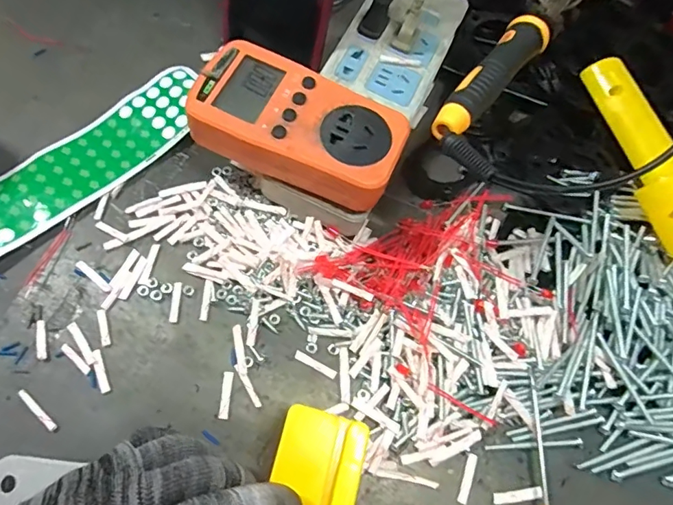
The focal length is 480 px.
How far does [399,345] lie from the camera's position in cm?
30.0

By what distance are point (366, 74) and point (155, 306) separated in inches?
8.67

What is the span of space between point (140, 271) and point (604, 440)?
12.11 inches

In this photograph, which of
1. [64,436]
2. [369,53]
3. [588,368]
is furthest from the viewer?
[369,53]

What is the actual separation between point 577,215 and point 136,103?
334 mm

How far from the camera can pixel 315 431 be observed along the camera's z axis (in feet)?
0.782

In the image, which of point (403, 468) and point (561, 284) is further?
point (561, 284)

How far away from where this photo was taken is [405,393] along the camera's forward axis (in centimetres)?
29.1

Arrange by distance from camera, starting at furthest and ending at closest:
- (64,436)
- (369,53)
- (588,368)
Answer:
(369,53) > (588,368) > (64,436)

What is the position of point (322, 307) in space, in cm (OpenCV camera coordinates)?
(-0.9, 3.5, 31.0)

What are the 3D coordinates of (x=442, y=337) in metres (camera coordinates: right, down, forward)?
(0.065, 0.053, 0.303)

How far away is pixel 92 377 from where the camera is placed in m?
0.278

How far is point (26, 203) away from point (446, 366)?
30.0 cm

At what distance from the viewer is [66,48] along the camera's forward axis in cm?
37.2

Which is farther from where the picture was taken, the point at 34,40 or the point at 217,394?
the point at 34,40

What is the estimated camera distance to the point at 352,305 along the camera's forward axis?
30.8 centimetres

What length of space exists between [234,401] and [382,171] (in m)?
0.162

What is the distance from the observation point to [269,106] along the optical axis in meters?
0.281

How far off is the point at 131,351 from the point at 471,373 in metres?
0.210

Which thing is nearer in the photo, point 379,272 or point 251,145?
point 251,145

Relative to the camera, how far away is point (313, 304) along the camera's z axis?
310 millimetres

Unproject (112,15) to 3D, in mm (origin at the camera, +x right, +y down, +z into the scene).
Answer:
(-192, -202, 393)

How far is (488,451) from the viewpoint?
0.958ft
